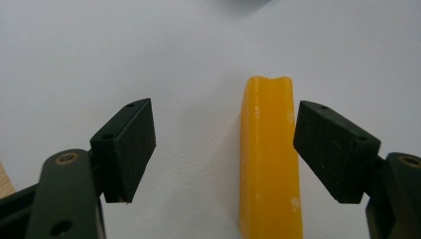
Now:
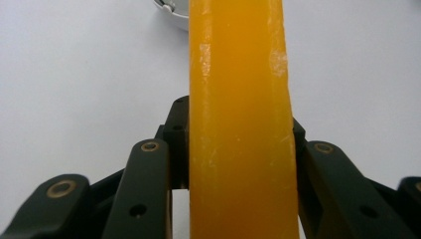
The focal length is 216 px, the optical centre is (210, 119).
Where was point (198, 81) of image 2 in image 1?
moved
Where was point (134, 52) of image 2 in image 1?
out of view
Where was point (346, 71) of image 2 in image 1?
[375, 33]
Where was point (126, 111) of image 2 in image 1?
[157, 40]
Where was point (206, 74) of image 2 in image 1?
moved
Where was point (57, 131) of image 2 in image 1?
[92, 49]
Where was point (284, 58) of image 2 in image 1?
moved
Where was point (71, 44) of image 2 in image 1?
out of view
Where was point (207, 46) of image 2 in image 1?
moved
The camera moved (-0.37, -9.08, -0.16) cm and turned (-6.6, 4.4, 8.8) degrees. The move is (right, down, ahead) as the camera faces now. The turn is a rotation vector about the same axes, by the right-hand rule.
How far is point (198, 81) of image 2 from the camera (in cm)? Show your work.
Match in image 1: it moved, so can't triangulate
Depth ≈ 7.5 cm
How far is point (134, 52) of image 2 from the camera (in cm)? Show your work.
Match in image 1: out of view, so can't triangulate
Depth ≈ 22.7 cm
